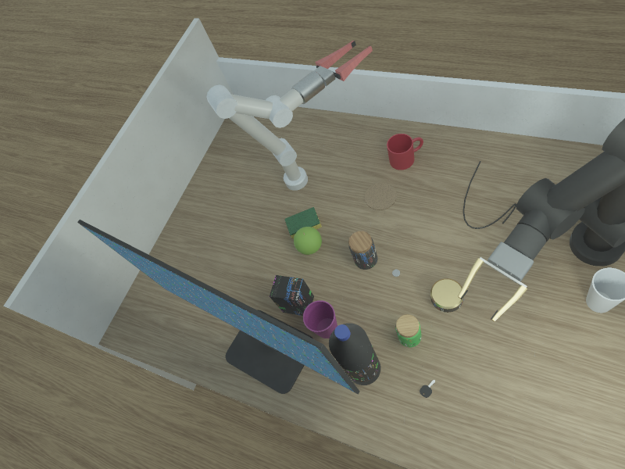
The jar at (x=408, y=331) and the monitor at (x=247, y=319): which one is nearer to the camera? The monitor.
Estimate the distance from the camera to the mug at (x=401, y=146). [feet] 5.0 feet.
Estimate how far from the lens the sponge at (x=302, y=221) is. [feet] 4.8 feet.
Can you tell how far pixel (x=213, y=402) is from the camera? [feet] 6.5 feet.
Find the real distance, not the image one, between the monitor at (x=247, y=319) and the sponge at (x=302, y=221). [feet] 1.9 feet.
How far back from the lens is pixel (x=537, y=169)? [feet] 4.6 feet.
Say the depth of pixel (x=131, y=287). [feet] 5.0 feet.
